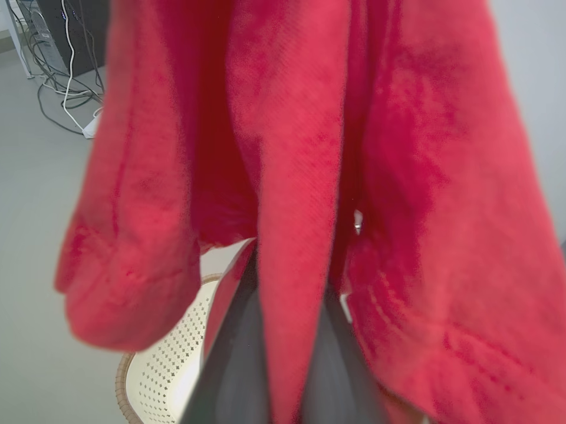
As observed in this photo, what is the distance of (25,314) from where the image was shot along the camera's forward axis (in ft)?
1.907

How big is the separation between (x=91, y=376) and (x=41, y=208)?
54.2 cm

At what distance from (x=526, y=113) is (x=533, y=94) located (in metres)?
0.030

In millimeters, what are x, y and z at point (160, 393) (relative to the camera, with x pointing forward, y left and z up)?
(443, 191, -283)

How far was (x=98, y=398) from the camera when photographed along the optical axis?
477mm

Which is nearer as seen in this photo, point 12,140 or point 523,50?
point 523,50

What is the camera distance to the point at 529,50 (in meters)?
0.382

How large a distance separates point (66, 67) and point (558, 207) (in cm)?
193.0

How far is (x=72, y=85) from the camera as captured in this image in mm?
1385

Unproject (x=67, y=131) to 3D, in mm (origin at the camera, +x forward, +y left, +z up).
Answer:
(1090, 829, 309)

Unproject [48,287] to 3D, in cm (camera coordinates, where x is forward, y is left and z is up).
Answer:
(62.5, 51.8, -16.7)

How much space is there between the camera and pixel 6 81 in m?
1.466

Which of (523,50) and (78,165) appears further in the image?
(78,165)

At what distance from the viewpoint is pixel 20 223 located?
0.757 metres

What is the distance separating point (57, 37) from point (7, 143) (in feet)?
1.927

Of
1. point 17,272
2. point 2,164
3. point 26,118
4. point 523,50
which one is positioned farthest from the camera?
point 26,118

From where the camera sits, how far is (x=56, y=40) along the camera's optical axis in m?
1.269

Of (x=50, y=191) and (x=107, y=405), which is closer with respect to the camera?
(x=107, y=405)

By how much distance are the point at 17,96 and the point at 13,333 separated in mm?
1320

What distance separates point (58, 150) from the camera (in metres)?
1.005

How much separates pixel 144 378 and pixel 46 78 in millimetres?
1742

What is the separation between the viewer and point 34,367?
0.510 metres

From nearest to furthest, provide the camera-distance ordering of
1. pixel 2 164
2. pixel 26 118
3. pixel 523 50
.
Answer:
pixel 523 50, pixel 2 164, pixel 26 118
